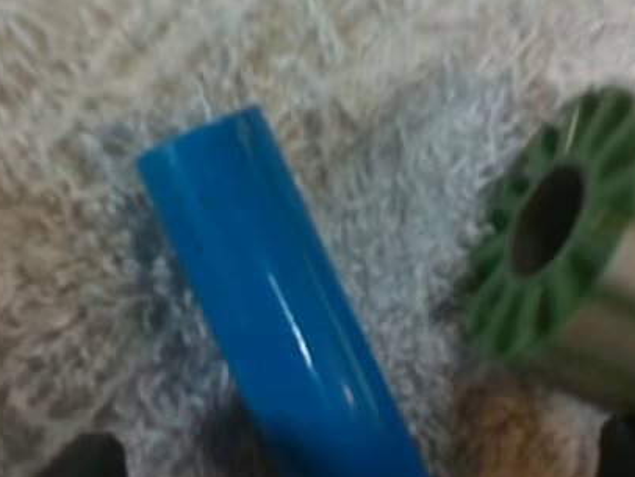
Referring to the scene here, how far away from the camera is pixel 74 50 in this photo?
0.13 m

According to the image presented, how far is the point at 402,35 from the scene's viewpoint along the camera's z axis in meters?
0.14

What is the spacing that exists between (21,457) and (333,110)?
0.06 m

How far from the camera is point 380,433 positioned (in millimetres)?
120

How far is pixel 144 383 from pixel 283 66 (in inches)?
1.88

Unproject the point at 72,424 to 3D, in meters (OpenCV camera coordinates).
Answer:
(-0.032, 0.024, 0.126)

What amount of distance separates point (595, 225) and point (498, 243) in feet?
0.07

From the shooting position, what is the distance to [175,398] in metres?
0.13

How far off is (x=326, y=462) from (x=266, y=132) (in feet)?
0.14

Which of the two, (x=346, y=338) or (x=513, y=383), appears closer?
(x=346, y=338)

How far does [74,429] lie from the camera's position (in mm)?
126

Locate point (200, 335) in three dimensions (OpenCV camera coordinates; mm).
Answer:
(-16, 13, 130)

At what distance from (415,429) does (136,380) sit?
40 millimetres

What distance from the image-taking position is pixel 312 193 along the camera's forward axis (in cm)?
13.4

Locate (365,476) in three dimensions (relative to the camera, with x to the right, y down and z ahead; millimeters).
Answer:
(6, 29, 119)

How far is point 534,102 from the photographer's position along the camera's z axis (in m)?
0.14

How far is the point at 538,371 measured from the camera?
0.12m

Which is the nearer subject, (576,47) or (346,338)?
(346,338)

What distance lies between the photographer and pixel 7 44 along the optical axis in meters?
0.12

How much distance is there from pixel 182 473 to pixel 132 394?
13 mm
